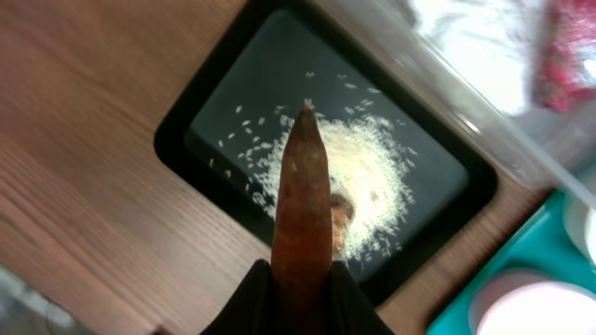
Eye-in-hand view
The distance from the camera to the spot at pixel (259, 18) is 274 mm.
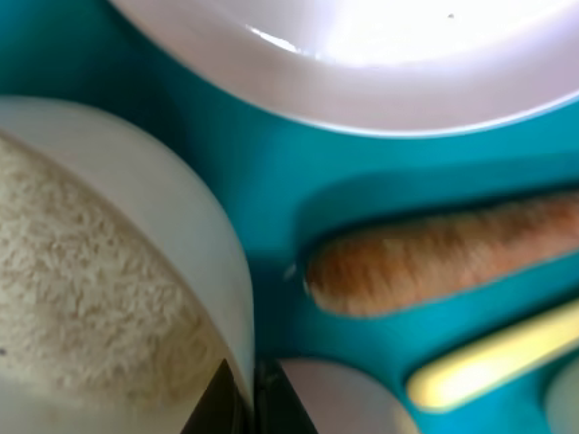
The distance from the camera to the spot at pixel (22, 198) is 104 mm.
